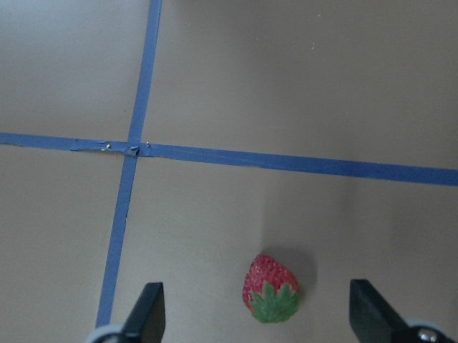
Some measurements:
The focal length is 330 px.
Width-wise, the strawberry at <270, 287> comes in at 3.4 cm.
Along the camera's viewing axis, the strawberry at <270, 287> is 18.4 cm out.
